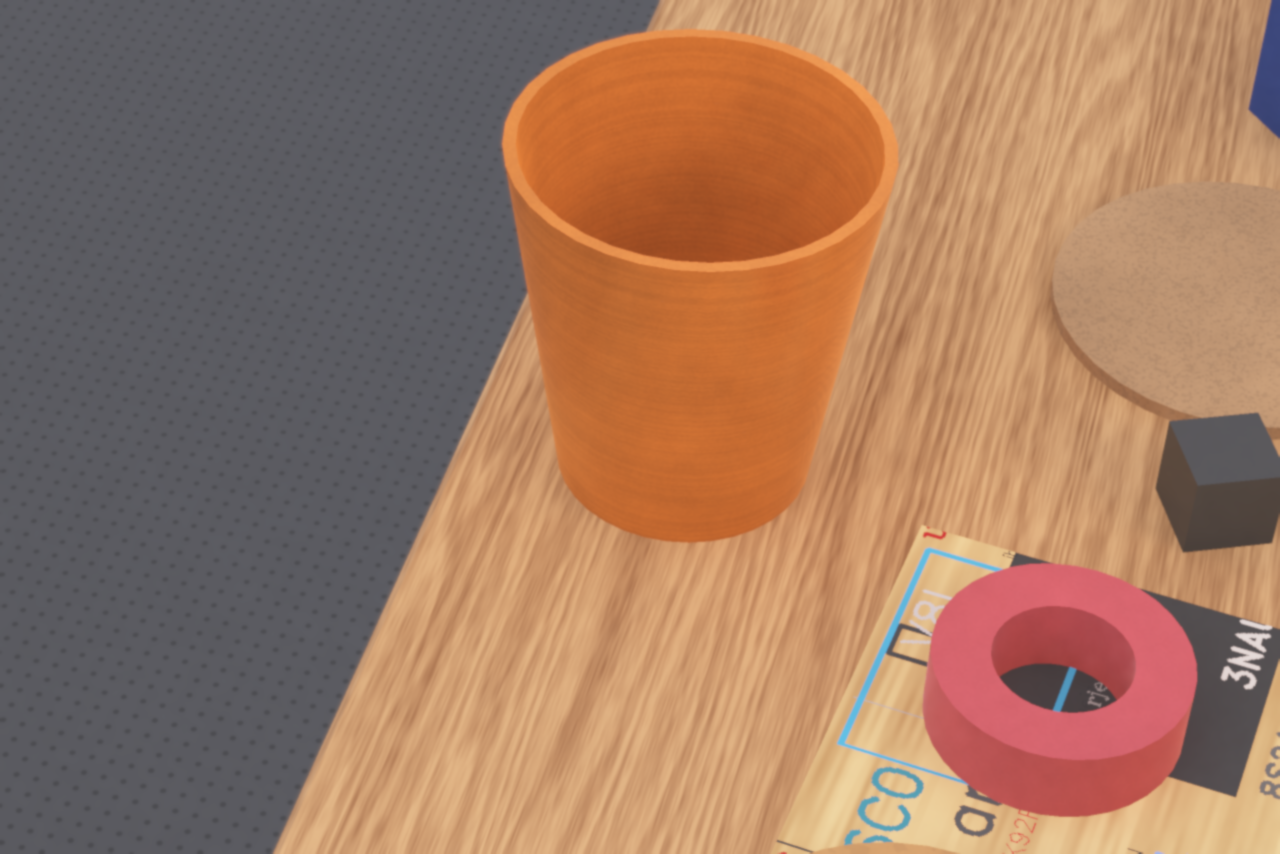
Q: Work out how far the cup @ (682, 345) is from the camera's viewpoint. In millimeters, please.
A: 647 mm or so.
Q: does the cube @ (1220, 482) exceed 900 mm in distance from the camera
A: Nope.
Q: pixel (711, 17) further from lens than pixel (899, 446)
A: Yep.
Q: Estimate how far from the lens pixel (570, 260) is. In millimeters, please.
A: Roughly 641 mm from the viewpoint.
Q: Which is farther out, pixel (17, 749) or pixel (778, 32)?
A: Pixel (17, 749), I'd say.
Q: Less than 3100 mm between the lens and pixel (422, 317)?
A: Yep.
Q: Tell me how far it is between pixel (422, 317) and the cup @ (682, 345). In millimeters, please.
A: About 1529 mm apart.
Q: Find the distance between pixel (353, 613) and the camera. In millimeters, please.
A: The camera is 1946 mm from pixel (353, 613).
